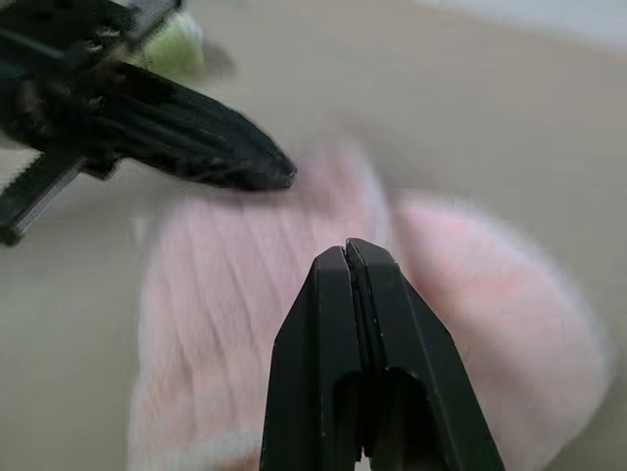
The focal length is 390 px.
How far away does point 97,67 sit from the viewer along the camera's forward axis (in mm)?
123

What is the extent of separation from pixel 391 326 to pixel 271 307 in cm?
7.2

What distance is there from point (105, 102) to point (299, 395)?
0.124m

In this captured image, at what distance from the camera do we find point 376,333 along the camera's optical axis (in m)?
0.063

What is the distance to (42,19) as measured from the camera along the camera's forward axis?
0.118 m

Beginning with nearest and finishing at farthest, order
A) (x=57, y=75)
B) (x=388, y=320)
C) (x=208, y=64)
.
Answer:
(x=388, y=320) < (x=57, y=75) < (x=208, y=64)

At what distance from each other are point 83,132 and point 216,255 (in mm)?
64

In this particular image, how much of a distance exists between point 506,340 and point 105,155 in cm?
15.3

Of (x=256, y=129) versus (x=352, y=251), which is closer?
(x=352, y=251)

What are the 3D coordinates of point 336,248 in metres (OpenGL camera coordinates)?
(0.006, -0.003, -0.089)

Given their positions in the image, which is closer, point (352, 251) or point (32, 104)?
point (352, 251)

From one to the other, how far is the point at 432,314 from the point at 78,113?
13.0 cm

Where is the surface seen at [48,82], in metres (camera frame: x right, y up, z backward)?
(-0.081, 0.047, -0.118)

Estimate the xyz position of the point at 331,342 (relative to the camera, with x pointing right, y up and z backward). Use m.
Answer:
(0.004, -0.017, -0.061)

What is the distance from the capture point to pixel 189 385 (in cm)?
11.7

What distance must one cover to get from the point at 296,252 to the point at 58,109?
0.094 metres

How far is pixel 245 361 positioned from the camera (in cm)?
11.9

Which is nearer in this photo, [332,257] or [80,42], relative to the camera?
[332,257]

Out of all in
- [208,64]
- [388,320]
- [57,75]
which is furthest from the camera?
[208,64]

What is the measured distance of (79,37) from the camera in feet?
0.387

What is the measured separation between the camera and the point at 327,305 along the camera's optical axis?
0.067 m

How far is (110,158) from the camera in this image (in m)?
0.144

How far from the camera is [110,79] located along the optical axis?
13.0 centimetres
